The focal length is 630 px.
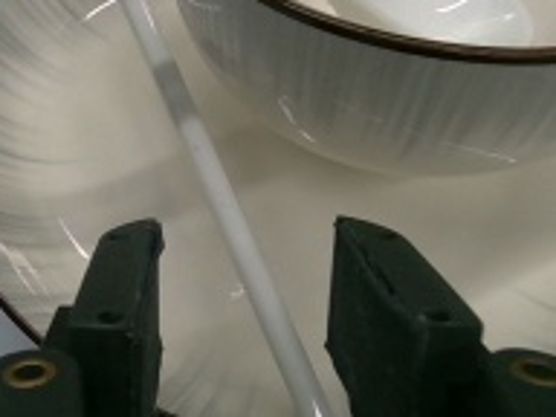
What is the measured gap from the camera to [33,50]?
163mm

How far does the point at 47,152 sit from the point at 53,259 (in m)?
0.034

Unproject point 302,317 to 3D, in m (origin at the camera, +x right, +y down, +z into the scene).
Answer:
(0.005, 0.024, 0.142)

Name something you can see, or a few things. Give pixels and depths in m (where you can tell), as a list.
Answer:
- bowl [464,73]: 0.099 m
- plate [47,160]: 0.155 m
- thin white stick [250,279]

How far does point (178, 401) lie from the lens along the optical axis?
0.110m

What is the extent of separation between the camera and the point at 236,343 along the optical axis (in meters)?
0.135

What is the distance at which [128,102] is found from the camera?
0.170 m

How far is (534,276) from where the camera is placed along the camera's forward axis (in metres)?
0.149

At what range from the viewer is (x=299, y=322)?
14.1 centimetres

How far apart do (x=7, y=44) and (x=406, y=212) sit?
11.0 centimetres

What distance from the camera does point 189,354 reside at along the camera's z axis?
0.129 metres

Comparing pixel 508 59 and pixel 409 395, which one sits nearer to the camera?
pixel 409 395

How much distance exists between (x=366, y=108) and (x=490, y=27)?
7.3cm

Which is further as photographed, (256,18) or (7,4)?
(7,4)

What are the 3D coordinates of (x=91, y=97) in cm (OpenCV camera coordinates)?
(-5.2, -3.1, 16.8)

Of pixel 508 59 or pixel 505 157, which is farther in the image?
pixel 505 157

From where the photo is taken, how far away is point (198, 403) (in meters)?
0.110

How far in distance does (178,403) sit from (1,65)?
10.1 cm
